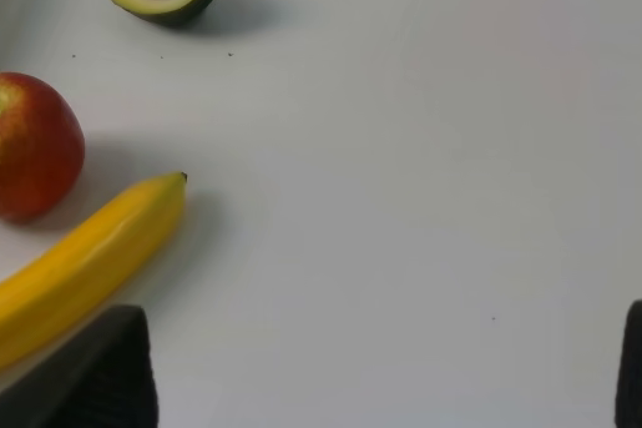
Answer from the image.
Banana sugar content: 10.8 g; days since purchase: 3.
Which way is the red apple at (16, 145), left or right of the gripper jaws?
=> Measured against the claw, the red apple at (16, 145) lies left.
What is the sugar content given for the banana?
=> 10.8 g
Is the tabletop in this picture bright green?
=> No, the surface is a pale whitish grey.
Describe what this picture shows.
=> A red apple, a yellow banana and part of a green-rimmed item lie on the left side of a pale surface, with dark gripper fingers at the lower corners.
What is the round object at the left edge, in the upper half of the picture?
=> A red apple
